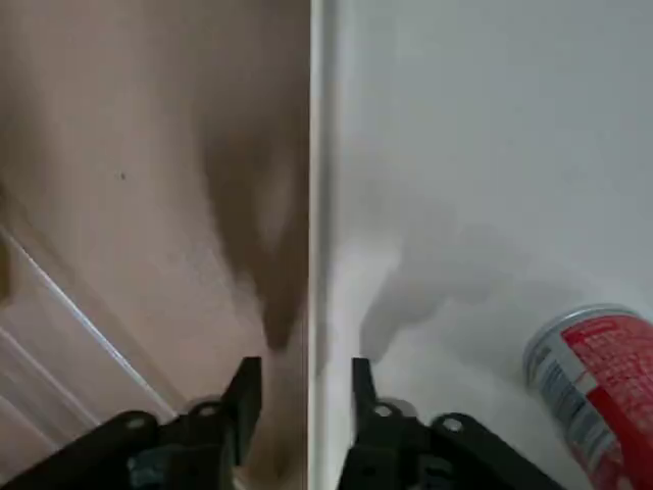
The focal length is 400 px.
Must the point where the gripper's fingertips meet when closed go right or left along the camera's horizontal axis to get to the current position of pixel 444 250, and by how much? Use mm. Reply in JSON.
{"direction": "right", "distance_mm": 52}

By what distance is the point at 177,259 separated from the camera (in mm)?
161

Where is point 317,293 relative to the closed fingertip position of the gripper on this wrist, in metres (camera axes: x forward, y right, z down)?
(0.006, 0.004, -0.033)

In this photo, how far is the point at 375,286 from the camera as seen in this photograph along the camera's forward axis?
0.159 metres

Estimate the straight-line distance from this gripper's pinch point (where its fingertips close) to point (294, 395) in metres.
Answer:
0.037

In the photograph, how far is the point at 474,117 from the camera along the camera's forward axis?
13.0 centimetres

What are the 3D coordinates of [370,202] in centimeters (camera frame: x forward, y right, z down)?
(14.5, 1.6, -1.8)

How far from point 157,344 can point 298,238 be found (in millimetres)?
86

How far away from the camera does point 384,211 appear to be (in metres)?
0.146

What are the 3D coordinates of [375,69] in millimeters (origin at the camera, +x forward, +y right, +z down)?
(126, 15, -58)

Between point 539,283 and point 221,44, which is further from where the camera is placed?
point 539,283

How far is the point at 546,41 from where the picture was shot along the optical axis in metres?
0.120

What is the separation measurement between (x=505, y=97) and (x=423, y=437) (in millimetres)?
106

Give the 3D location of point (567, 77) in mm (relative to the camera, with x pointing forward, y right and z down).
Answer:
(123, 75, -55)

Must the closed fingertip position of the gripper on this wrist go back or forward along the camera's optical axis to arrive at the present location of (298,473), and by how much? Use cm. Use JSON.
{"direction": "forward", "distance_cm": 5.5}

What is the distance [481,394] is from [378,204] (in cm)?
10.2

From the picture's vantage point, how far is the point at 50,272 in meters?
0.168

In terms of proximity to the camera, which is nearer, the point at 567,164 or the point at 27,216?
the point at 567,164

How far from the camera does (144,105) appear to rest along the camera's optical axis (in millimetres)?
136

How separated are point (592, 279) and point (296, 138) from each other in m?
0.124

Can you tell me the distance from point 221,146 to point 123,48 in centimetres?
4.3

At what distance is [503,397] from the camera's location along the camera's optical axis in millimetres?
178

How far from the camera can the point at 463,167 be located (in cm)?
13.7

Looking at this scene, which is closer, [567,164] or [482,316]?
[567,164]

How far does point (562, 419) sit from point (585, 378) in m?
0.017
